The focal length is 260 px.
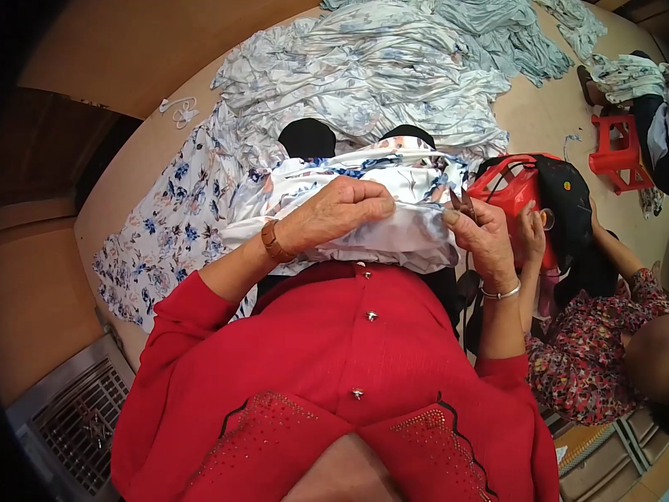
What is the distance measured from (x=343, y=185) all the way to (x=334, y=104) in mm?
512

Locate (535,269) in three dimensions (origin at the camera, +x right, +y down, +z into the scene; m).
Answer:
(0.432, 0.038, 0.431)

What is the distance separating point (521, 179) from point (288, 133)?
0.55 meters

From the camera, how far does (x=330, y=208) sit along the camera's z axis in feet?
0.75

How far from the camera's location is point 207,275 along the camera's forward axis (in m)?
0.26

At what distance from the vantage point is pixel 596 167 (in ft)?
2.11

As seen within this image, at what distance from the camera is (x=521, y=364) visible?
26.1 cm

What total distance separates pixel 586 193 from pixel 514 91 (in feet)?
1.90

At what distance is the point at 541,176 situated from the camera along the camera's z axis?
0.42m

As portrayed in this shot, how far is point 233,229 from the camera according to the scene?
0.34 metres

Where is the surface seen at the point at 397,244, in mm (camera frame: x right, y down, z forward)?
(73, -8, 295)

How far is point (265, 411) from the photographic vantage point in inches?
5.06

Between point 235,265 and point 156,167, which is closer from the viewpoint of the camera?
point 235,265

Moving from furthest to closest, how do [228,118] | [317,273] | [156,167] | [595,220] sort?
[156,167], [228,118], [595,220], [317,273]

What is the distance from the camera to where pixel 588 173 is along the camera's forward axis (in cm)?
65.6

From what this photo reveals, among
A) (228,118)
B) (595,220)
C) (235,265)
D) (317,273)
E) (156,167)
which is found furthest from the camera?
(156,167)

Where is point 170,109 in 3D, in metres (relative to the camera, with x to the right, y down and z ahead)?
(-0.715, -0.593, 0.800)

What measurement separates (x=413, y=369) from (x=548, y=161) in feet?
1.84

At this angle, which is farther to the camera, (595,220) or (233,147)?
(233,147)

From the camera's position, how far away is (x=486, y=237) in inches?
9.04

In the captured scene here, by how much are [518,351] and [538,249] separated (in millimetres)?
278

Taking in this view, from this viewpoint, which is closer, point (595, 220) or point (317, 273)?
point (317, 273)

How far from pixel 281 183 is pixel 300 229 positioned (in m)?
0.14
